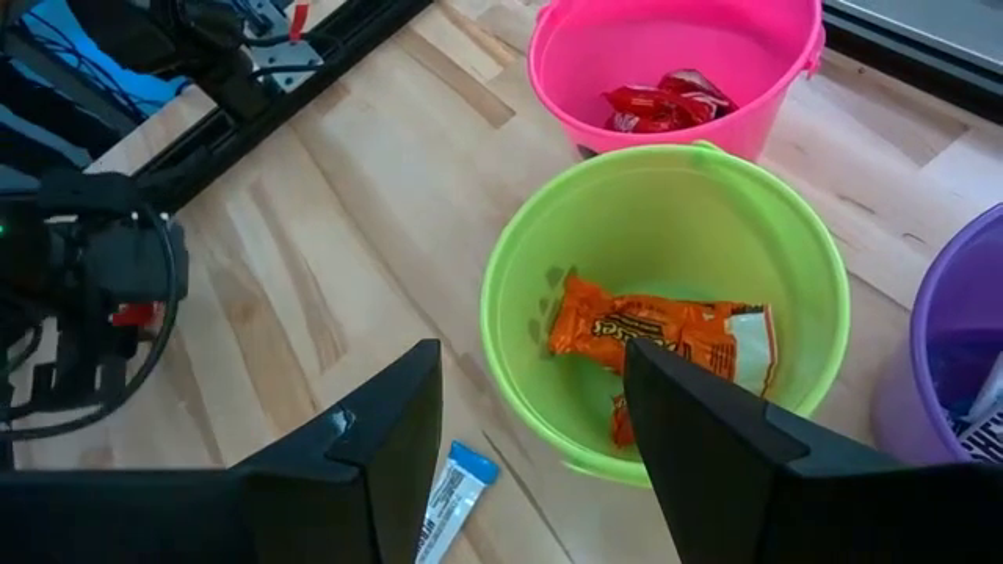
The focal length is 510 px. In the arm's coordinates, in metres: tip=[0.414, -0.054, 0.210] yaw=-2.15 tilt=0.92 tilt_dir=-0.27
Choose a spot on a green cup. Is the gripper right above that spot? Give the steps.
Green cup: at (674, 227)
Spot straight below the gripper: (657, 485)
Error right in the picture ~ 0.033 m
Error up in the picture ~ 0.121 m
Picture right, in the arm's axes = (cos(yaw), sin(yaw)) = (cos(-2.15), sin(-2.15)) = (-0.547, -0.837)
Picture up, in the arm's axes = (-sin(yaw), cos(yaw)) = (0.837, -0.547)
Move = error right * picture right + error up * picture up = 0.033 * (-0.547, -0.837) + 0.121 * (0.837, -0.547) = (0.083, -0.094) m
Target = tip + move = (0.414, -0.054) + (0.083, -0.094) = (0.497, -0.148) m
Distance to move = sqrt(0.083**2 + (-0.094)**2) = 0.125 m
Lined up (within 0.02 m)? 0.125 >= 0.02, so no
